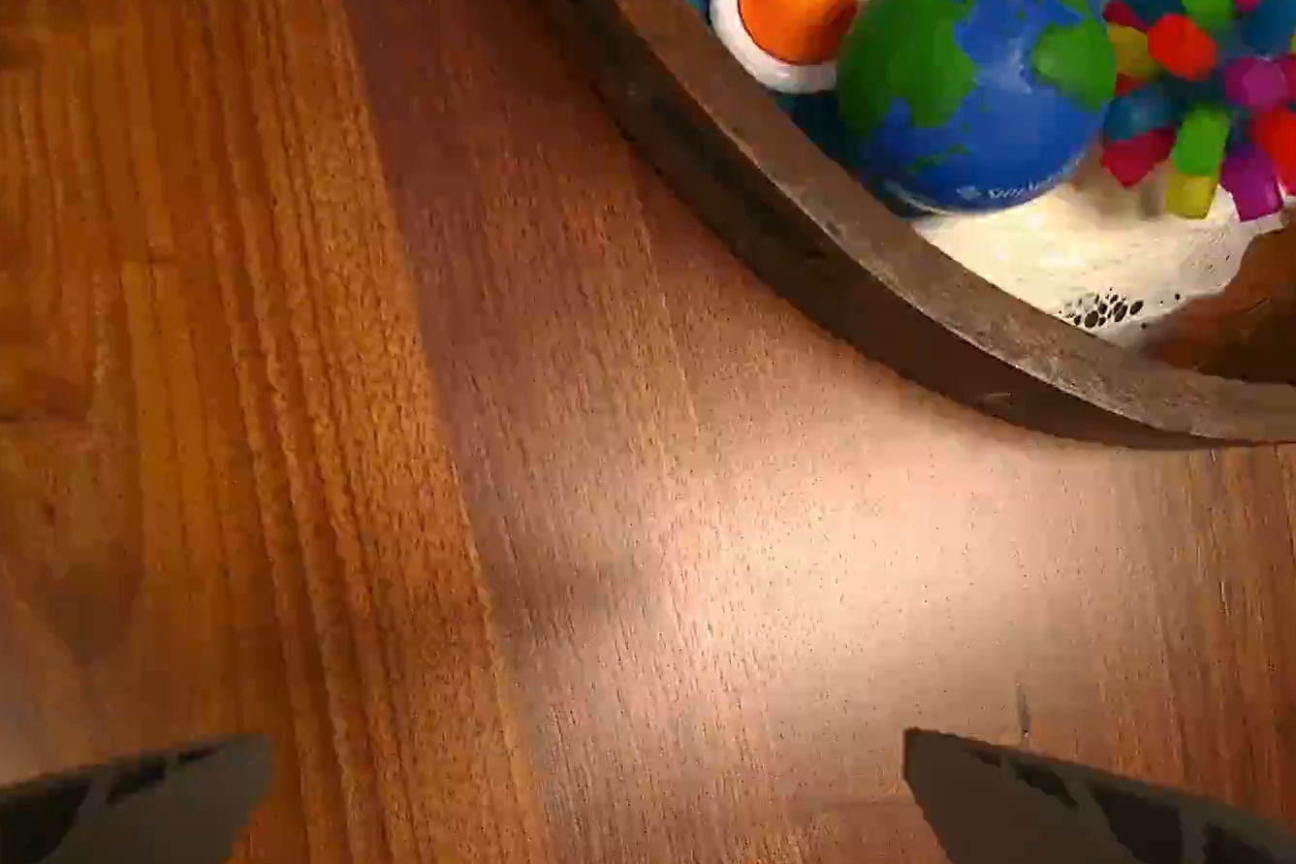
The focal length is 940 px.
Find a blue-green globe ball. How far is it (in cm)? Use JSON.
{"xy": [979, 55], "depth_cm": 19.1}
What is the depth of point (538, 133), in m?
0.256
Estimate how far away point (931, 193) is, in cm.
21.6
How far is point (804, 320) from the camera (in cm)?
26.2
